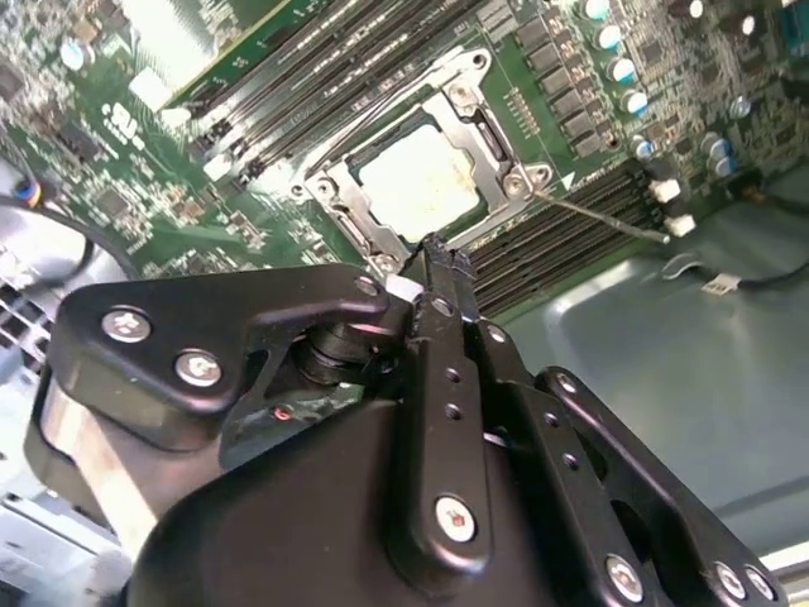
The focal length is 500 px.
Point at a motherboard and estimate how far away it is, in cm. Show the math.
Pixel: (231, 135)
Edge pixels: (25, 157), (798, 157)
Size in pixels = 798 - 25 = 773 px
Physical size: about 34.0 cm
Depth = focal length * physical size / size in pixels = 500 * 34.0 / 773 = 22.0 cm
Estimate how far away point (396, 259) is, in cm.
23.8
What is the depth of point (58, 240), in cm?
25.1
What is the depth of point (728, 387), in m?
0.175
